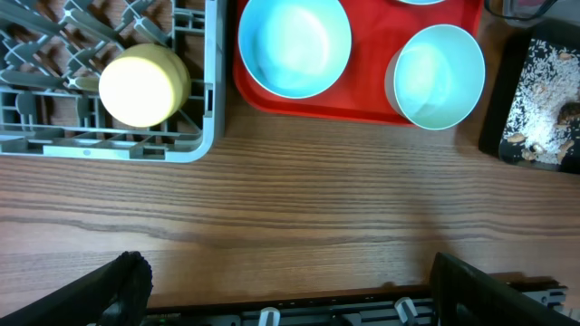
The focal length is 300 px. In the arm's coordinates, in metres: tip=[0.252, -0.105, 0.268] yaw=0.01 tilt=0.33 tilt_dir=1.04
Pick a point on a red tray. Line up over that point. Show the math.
Red tray: pixel (387, 21)
Going straight down, the gripper lands at: (251, 151)
Gap right in the image ~ 0.170 m
Gap up in the image ~ 0.161 m
Image right, in the arm's axes = (cos(yaw), sin(yaw)) = (cos(0.01), sin(0.01)) = (1.000, 0.010)
Image up, in the arm's axes = (-sin(yaw), cos(yaw)) = (-0.010, 1.000)
Move = gap right * image right + gap up * image up = 0.170 * (1.000, 0.010) + 0.161 * (-0.010, 1.000) = (0.168, 0.163) m
New position = tip + move = (0.252, -0.105) + (0.168, 0.163) = (0.420, 0.058) m
Distance to move = sqrt(0.168**2 + 0.163**2) = 0.234 m
Lined up already (within 0.02 m)? 0.234 >= 0.02, so no
